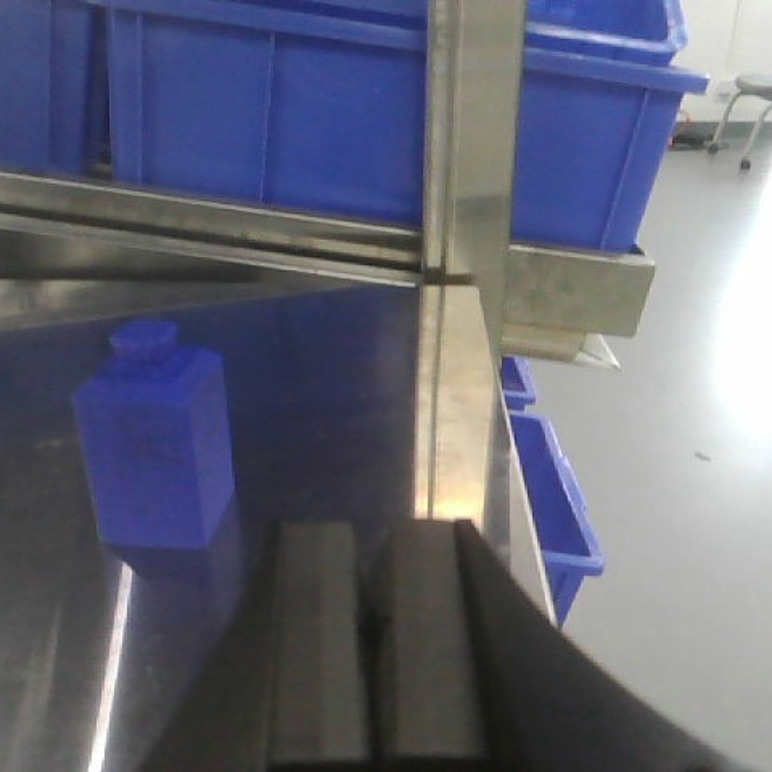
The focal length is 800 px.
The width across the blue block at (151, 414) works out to 5.6 cm.
